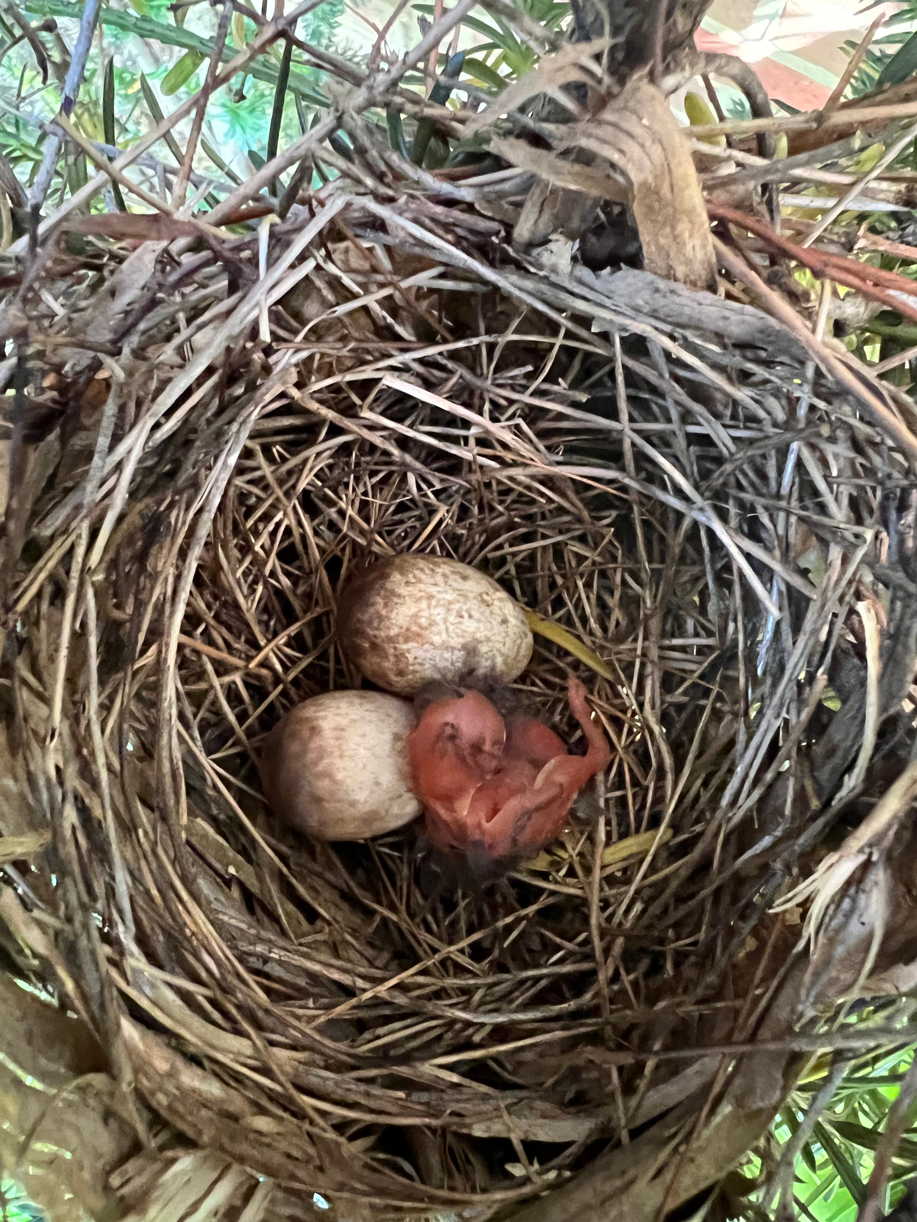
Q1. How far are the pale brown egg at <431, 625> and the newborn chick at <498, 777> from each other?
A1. 2.1 centimetres

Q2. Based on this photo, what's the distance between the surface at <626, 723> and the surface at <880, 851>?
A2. 4.2 centimetres

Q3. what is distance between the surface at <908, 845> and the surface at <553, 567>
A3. 5.9 centimetres

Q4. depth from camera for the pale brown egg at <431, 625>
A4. 12.4 centimetres

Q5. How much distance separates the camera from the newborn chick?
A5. 12.1 centimetres

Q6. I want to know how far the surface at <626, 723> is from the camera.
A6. 13.6 centimetres

